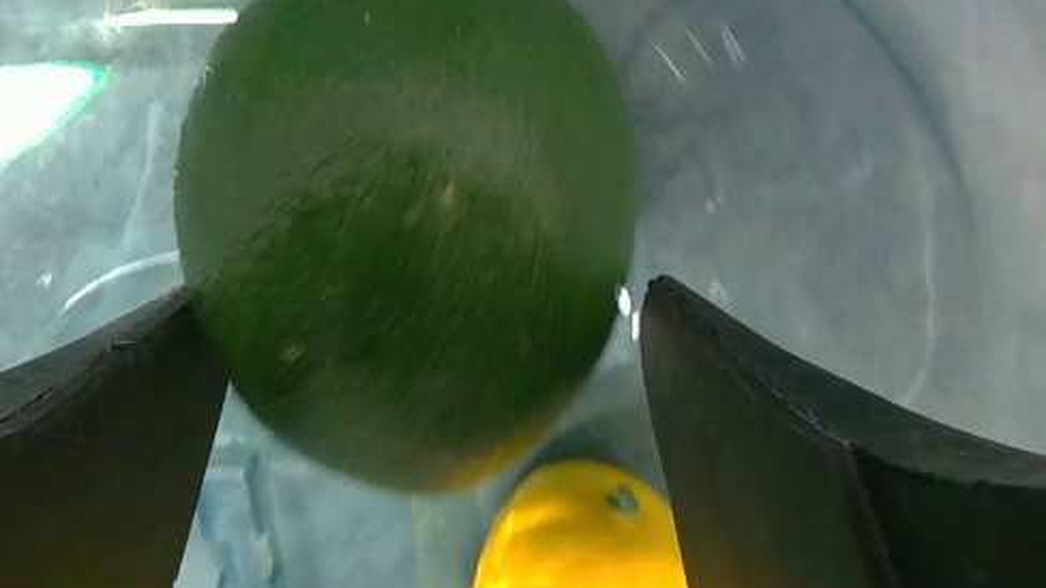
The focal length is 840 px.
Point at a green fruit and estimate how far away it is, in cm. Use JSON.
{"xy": [404, 187], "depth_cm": 10.8}
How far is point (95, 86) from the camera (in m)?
0.156
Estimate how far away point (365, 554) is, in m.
0.198
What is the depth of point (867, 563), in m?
0.065
